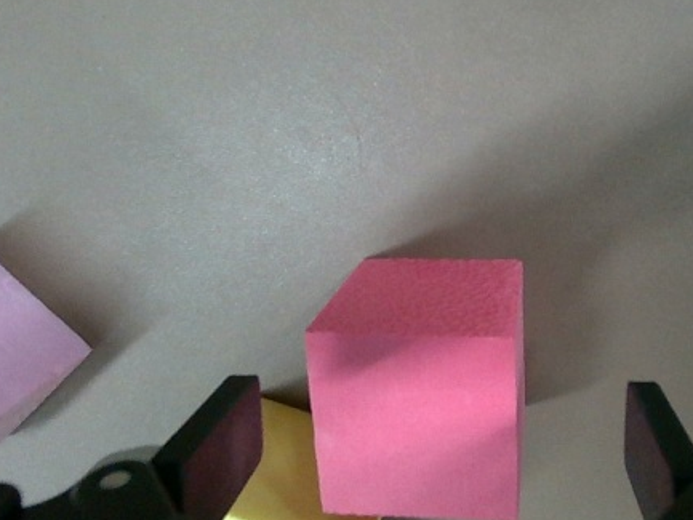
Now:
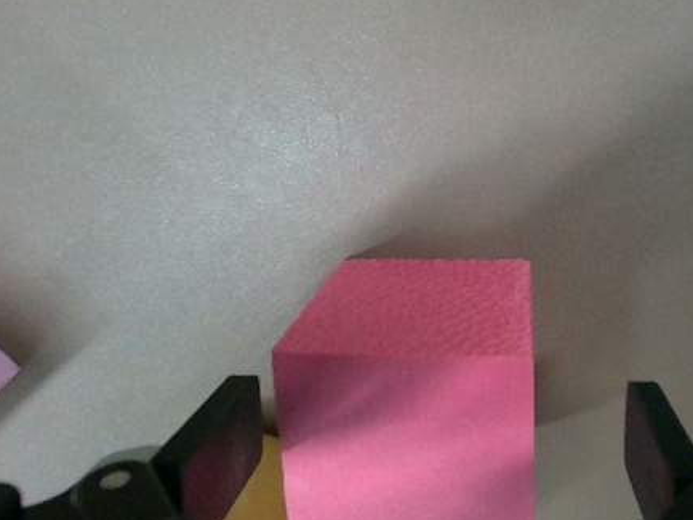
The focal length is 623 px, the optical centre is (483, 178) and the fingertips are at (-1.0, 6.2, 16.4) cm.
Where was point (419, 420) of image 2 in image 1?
[423, 390]
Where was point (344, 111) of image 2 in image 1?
[364, 133]
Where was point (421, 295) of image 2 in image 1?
[427, 288]
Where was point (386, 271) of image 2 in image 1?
[399, 268]
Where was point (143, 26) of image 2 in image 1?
[197, 62]
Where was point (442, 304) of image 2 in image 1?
[444, 296]
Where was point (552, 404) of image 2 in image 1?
[543, 385]
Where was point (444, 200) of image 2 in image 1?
[449, 208]
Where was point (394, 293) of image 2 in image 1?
[405, 287]
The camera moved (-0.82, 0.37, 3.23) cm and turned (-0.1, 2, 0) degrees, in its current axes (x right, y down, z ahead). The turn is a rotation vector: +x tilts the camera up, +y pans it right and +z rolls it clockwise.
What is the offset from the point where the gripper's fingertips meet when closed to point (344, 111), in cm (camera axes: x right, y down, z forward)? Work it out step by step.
Match in image 1: (364, 133)
Lens distortion: small
Corrected for the turn = (364, 133) rotated by (0.1, -2, 0) degrees = (341, 132)
Shift in y = 132 - 111 = 21 px
Pixels from centre = 132 - 178 = -46 px
Depth = (focal length * move down - pixels from centre * move ahead) / shift = (623 * 0.37 - (-46) * 3.23) / 21 = (230.51 - (-148.58)) / 21 = 379.09 / 21 = 18.1 cm
Right of the camera = (x - centre x) * depth / focal length = (344 - 483) * 18.1 / 623 = -4.0 cm
Down from the camera = (y - centre y) * depth / focal length = (111 - 178) * 18.1 / 623 = -1.9 cm
Offset = (right, down, depth) - fingertips = (-4.0, -1.9, 18.1) - (-1.0, 6.2, 16.4) = (-3.0, -8.1, 1.7) cm
Would the fingertips close on that exact spot? no
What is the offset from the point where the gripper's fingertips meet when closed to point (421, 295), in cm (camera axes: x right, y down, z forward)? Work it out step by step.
Match in image 1: (427, 288)
Lens distortion: small
Corrected for the turn = (427, 288) rotated by (0.1, -2, 0) degrees = (405, 287)
Shift in x = 405 - 421 = -16 px
Pixels from centre = 405 - 483 = -78 px
Depth = (focal length * move right - pixels from centre * move ahead) / shift = (623 * (-0.82) - (-78) * 3.23) / (-16) = (-510.86 - (-251.94)) / (-16) = -258.92 / (-16) = 16.2 cm
Right of the camera = (x - centre x) * depth / focal length = (421 - 483) * 16.2 / 623 = -1.6 cm
Down from the camera = (y - centre y) * depth / focal length = (295 - 178) * 16.2 / 623 = 3.0 cm
Offset = (right, down, depth) - fingertips = (-1.6, 3.0, 16.2) - (-1.0, 6.2, 16.4) = (-0.6, -3.2, -0.2) cm
Would the fingertips close on that exact spot? no
